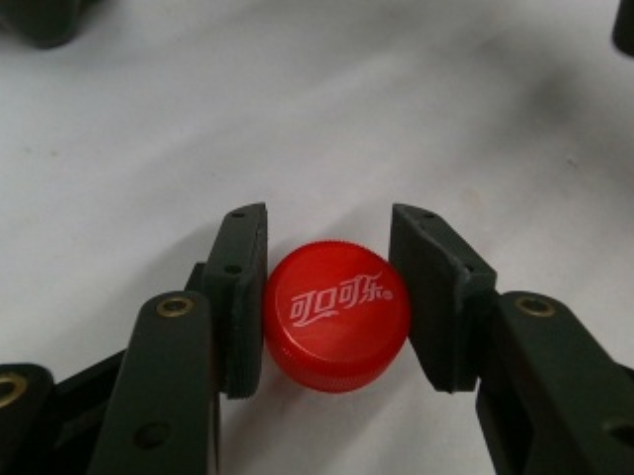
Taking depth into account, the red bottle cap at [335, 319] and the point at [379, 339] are 10mm apart.
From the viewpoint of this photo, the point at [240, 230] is 94mm away.
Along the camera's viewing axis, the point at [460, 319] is 82mm out.
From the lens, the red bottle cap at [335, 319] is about 90mm away.
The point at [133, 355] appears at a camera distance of 61mm.
